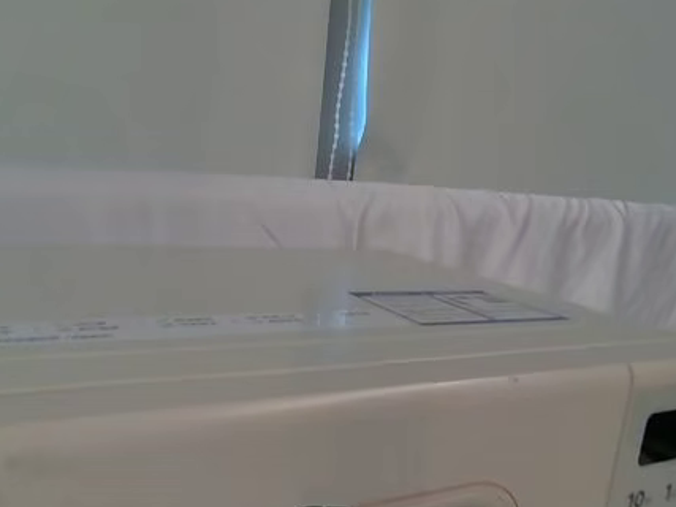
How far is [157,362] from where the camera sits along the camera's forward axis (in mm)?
197

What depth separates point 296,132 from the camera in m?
0.827

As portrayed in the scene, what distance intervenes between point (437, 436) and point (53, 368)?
123 millimetres

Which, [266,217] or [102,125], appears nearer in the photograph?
[266,217]

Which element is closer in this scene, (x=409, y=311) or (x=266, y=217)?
(x=409, y=311)

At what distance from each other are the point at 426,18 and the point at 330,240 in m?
0.449

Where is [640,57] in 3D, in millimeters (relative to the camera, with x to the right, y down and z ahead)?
(473, -306, 1051)

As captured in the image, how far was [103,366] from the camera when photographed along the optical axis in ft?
0.612

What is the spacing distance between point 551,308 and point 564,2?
2.506ft

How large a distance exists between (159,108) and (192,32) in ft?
0.323

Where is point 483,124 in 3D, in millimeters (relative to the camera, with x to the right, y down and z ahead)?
(210, -187, 952)

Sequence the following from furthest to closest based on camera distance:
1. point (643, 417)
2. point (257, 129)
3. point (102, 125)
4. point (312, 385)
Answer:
point (257, 129), point (102, 125), point (643, 417), point (312, 385)

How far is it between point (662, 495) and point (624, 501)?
1.09 inches

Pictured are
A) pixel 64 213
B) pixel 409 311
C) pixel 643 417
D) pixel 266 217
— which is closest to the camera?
pixel 643 417

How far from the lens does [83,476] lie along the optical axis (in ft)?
0.479

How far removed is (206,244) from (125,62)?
1.064 feet

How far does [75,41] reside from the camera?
0.699 m

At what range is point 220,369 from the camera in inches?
7.71

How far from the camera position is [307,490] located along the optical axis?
0.594 ft

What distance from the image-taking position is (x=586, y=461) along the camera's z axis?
9.73 inches

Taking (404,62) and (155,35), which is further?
(404,62)

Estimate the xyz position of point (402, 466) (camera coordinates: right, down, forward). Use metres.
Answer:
(0.021, 0.068, 0.198)

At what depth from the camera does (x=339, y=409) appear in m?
0.184
